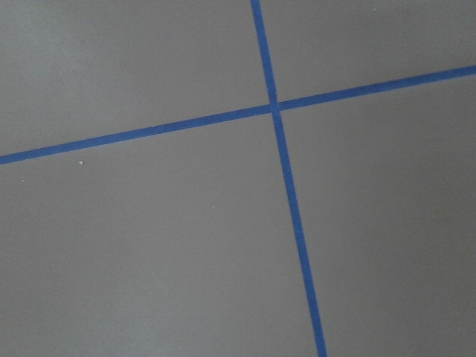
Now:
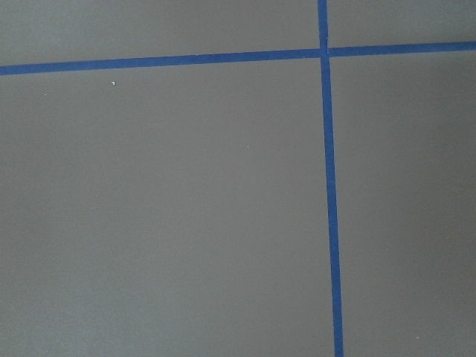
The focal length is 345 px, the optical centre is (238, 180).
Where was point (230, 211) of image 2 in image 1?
[205, 270]
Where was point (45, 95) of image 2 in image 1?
[21, 182]
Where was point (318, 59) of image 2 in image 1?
[270, 114]
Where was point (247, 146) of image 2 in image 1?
[212, 206]
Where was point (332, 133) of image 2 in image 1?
[292, 183]
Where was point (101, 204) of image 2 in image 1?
[83, 278]
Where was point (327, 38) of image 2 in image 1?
[276, 93]
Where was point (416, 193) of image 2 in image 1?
[384, 231]
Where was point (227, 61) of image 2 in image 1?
[184, 128]
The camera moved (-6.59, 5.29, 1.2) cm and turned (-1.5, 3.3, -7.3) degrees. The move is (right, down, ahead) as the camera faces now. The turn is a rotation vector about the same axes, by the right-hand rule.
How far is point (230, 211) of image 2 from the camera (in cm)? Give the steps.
Match in image 1: (205, 270)
Lens distortion: small
With the camera's turn undone = (205, 270) rotated by (1.5, -3.3, 7.3) degrees = (174, 255)
Disparity in x = 174 - 230 = -56 px
Pixels from centre = 174 - 238 = -64 px
Depth = (focal length · move right - pixels from centre · move ahead) / disparity = (345 · (-6.59) - (-64) · 1.2) / (-56) = (-2273.55 - (-76.8)) / (-56) = -2196.75 / (-56) = 39.2 cm
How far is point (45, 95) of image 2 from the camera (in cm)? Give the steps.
Match in image 1: (21, 182)
Lens distortion: small
With the camera's turn undone = (21, 182) rotated by (1.5, -3.3, 7.3) degrees = (-6, 143)
Disparity in x = -6 - 45 = -51 px
Pixels from centre = -6 - 238 = -244 px
Depth = (focal length · move right - pixels from centre · move ahead) / disparity = (345 · (-6.59) - (-244) · 1.2) / (-51) = (-2273.55 - (-292.8)) / (-51) = -1980.75 / (-51) = 38.8 cm
